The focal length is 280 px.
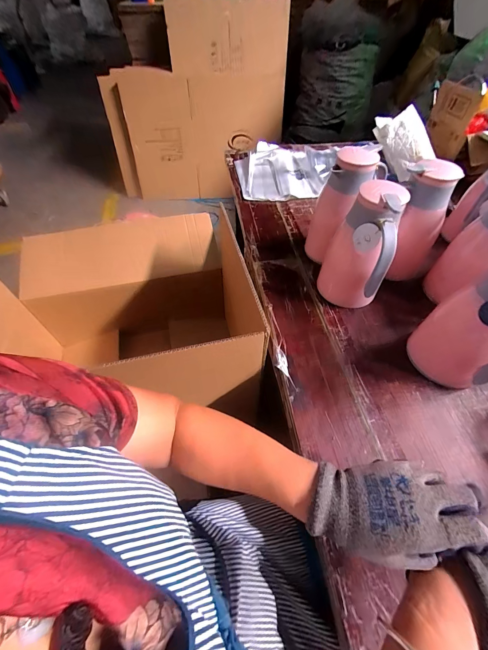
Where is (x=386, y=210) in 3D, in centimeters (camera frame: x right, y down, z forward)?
(24.6, -19.8, 48.4)

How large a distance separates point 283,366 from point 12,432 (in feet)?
1.433

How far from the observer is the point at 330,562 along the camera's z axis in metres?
0.386

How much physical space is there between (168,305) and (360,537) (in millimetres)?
890

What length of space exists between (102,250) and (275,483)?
1.128 meters

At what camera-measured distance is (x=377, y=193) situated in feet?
1.602

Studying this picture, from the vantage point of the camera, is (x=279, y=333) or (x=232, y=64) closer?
(x=279, y=333)

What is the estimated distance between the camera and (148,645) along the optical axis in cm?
17.1

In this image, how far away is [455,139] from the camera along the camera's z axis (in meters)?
0.919

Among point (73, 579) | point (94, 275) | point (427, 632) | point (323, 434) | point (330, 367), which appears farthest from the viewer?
point (94, 275)

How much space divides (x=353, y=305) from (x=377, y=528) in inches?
18.92

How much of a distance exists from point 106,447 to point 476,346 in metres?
0.555

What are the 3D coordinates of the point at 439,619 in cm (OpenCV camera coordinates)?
(15.6, 23.5, 22.3)

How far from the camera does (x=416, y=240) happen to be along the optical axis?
60.4 cm

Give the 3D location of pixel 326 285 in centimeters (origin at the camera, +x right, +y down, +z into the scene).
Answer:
(19.7, -9.5, 67.1)

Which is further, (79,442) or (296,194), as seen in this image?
(296,194)

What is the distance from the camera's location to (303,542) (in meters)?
0.464

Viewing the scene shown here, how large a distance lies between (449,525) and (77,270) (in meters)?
1.367

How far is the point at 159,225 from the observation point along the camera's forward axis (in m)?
1.072

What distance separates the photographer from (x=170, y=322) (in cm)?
105.5

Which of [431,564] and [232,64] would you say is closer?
[431,564]

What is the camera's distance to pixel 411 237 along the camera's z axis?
1.976ft

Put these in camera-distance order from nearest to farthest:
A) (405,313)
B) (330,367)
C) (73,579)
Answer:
(73,579), (330,367), (405,313)
